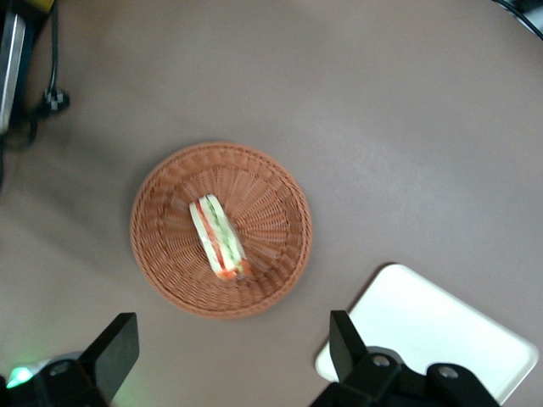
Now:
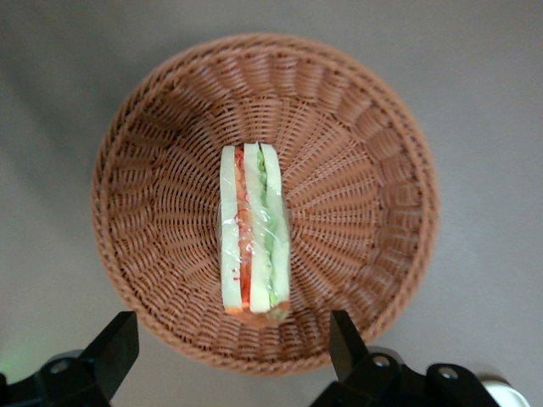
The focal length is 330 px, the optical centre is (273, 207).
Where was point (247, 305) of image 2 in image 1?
[224, 269]
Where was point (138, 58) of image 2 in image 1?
[128, 178]
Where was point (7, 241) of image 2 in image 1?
[94, 303]
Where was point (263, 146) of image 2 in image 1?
[208, 196]
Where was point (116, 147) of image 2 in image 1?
[138, 227]
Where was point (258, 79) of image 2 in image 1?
[192, 166]
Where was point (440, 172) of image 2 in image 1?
[303, 171]
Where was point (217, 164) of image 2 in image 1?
[189, 214]
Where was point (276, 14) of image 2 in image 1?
[188, 130]
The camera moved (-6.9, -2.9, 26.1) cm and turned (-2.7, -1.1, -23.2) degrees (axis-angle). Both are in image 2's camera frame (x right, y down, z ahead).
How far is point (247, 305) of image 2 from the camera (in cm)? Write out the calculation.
Same point in image 1: (224, 269)
Lens distortion: small
Without the rotation = (224, 269) rotated by (2.7, 1.1, 23.2) degrees = (213, 231)
Disparity in y = 231 − 305 = -74 px
Pixels from centre = 231 − 207 = 24 px
Depth = (focal length × move down − pixels from centre × move ahead) / disparity = (330 × (-2.9) − 24 × 26.1) / (-74) = (-957 − 626.4) / (-74) = -1583.4 / (-74) = 21.4 cm
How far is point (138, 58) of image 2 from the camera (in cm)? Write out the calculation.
Same point in image 1: (128, 178)
Lens distortion: small
Without the rotation = (128, 178) rotated by (2.7, 1.1, 23.2) degrees = (160, 109)
Disparity in y = 109 − 58 = 51 px
Pixels from centre = 109 − 207 = -98 px
Depth = (focal length × move down − pixels from centre × move ahead) / disparity = (330 × (-2.9) − (-98) × 26.1) / 51 = (-957 − (-2557.8)) / 51 = 1600.8 / 51 = 31.4 cm
